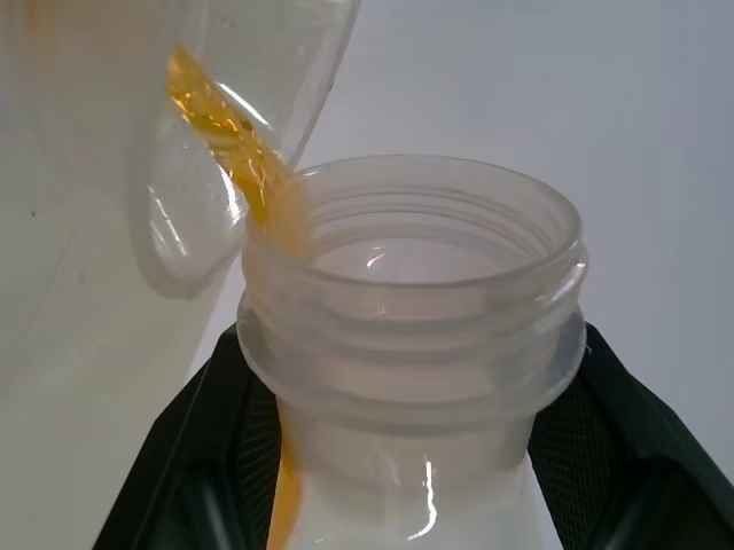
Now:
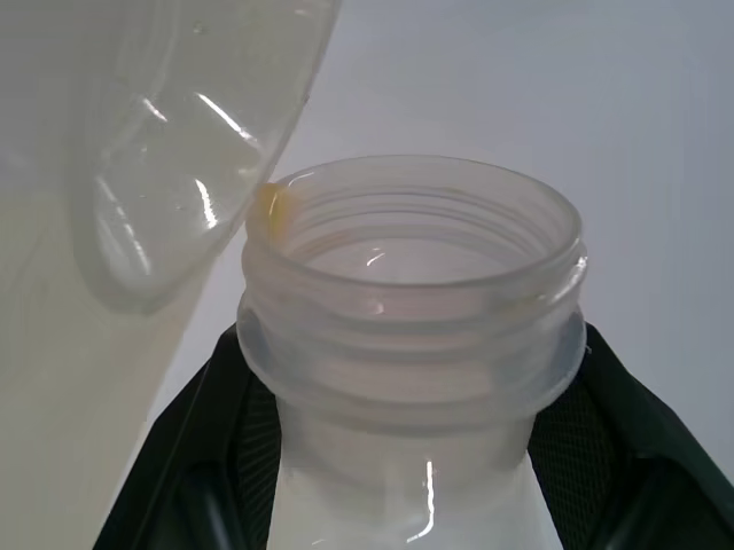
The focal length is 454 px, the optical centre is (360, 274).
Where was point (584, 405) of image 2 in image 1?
on the gripper
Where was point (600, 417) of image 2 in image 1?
on the gripper
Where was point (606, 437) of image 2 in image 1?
on the gripper
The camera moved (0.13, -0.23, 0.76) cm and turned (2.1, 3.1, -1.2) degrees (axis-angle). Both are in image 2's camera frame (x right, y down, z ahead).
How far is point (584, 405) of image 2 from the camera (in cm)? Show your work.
Same point in image 1: it moves with the camera, so can't triangulate
Estimated depth: about 6.7 cm
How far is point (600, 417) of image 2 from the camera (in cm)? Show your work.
Same point in image 1: it moves with the camera, so can't triangulate
Estimated depth: about 6.4 cm
